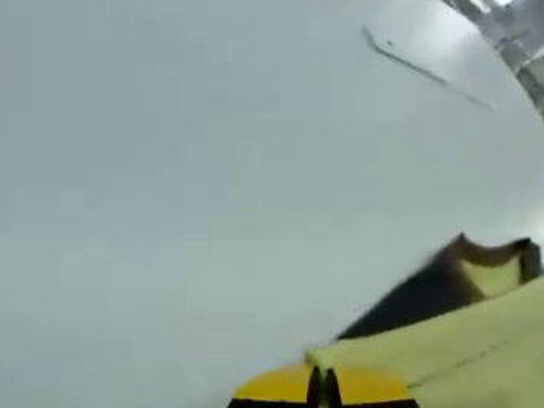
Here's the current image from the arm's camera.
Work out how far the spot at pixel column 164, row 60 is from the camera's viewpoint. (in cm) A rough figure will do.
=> It's 19 cm away.
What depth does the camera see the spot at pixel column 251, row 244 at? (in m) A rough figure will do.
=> About 0.16 m.
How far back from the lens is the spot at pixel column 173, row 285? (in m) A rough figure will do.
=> Roughly 0.13 m from the viewpoint.
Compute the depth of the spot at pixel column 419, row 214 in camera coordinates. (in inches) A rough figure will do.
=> The depth is 8 in.
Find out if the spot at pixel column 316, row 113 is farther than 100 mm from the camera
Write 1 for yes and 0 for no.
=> 1
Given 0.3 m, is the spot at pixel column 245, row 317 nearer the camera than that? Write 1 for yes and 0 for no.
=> 1
